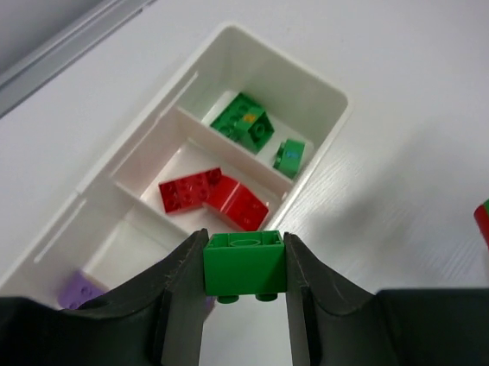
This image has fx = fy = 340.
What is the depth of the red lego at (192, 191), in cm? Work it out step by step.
Physical size ≈ 3.3 cm
Edge pixels: (188, 175), (197, 207)
Size in the image = √((197 − 188)² + (207 − 175)²) = 33 px
Depth = focal length × physical size ÷ size in the image = 340 × 3.3 ÷ 33 = 34.0 cm
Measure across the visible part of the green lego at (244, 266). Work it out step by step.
Physical size ≈ 2.5 cm
Edge pixels: (243, 232), (246, 293)
Size in the image = √((246 − 243)² + (293 − 232)²) = 61 px
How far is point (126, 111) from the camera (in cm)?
37.1
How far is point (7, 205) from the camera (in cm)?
33.7
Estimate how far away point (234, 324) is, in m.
0.327
